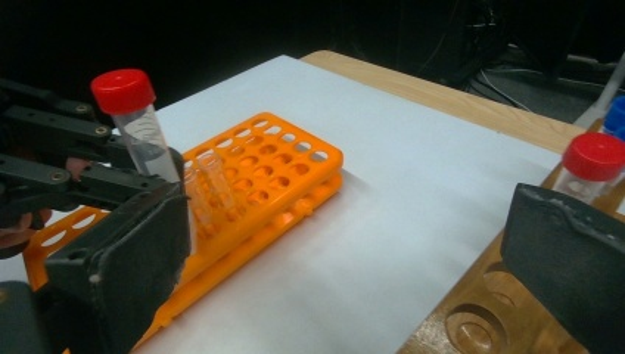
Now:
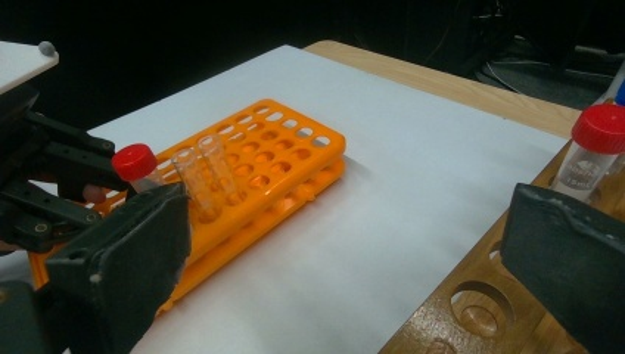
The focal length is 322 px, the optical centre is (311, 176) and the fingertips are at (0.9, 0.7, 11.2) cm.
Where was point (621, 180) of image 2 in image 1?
[612, 202]
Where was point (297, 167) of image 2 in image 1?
[295, 182]
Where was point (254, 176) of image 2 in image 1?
[253, 191]
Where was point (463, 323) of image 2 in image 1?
[458, 342]
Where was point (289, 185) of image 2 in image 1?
[288, 199]
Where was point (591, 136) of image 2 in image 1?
[581, 163]
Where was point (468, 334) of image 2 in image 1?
[463, 352]
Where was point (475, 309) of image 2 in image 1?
[470, 325]
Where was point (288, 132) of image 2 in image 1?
[286, 145]
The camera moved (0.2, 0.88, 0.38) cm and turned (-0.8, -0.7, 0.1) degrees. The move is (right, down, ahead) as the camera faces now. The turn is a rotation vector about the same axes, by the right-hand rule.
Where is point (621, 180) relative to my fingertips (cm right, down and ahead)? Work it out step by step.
Same point in image 1: (612, 202)
Lens distortion: small
Corrected for the turn = (612, 202) rotated by (0.8, 0.7, -0.1) degrees = (619, 197)
Parallax in y = 197 - 180 = 17 px
Pixels from centre = 197 - 176 = 21 px
Depth = (focal length · move down - pixels from centre · move ahead) / parallax = (322 · 0.88 - 21 · 0.38) / 17 = (283.36 - 7.98) / 17 = 275.38 / 17 = 16.2 cm
Right of the camera = (x - centre x) · depth / focal length = (621 - 311) · 16.2 / 322 = 15.6 cm
Down from the camera = (y - centre y) · depth / focal length = (180 - 176) · 16.2 / 322 = 0.2 cm
Offset = (right, down, depth) - fingertips = (15.6, 0.2, 16.2) - (0.9, 0.7, 11.2) = (14.7, -0.5, 5.0) cm
Is that point where the fingertips would close? no
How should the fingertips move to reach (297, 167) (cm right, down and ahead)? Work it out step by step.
Same point in image 1: (295, 182)
Lens distortion: small
Corrected for the turn = (295, 182) rotated by (0.8, 0.7, -0.1) degrees = (299, 178)
Parallax in y = 178 - 167 = 11 px
Pixels from centre = 178 - 176 = 2 px
Depth = (focal length · move down - pixels from centre · move ahead) / parallax = (322 · 0.88 - 2 · 0.38) / 11 = (283.36 - 0.76) / 11 = 282.6 / 11 = 25.7 cm
Right of the camera = (x - centre x) · depth / focal length = (297 - 311) · 25.7 / 322 = -1.1 cm
Down from the camera = (y - centre y) · depth / focal length = (167 - 176) · 25.7 / 322 = -0.7 cm
Offset = (right, down, depth) - fingertips = (-1.1, -0.7, 25.7) - (0.9, 0.7, 11.2) = (-2.0, -1.4, 14.5) cm
Is that point where the fingertips would close? no
